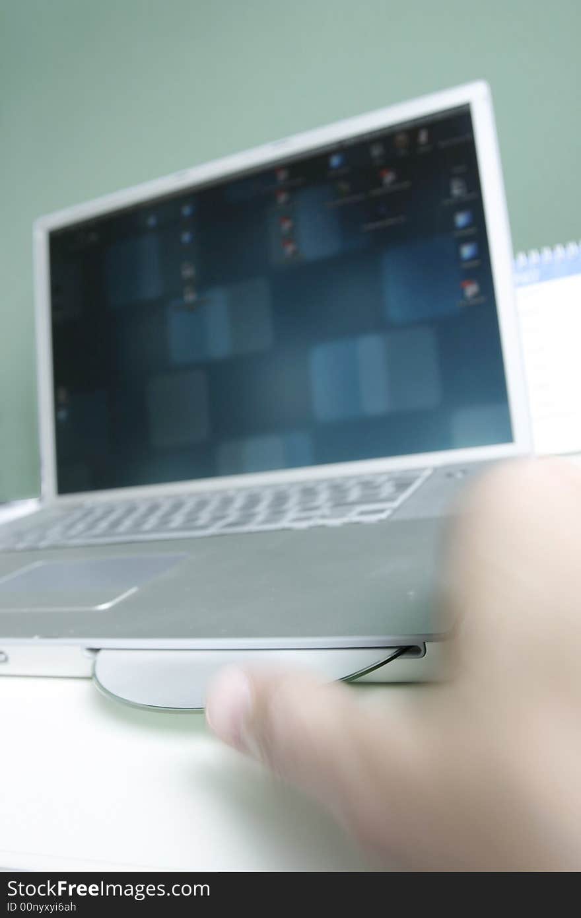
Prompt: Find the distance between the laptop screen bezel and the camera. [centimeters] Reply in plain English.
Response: The depth is 54.0 centimetres.

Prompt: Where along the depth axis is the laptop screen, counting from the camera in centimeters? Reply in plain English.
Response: Approximately 53.7 centimetres.

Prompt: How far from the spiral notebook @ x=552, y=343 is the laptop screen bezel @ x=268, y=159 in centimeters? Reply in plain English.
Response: It comes to 23.7 centimetres.

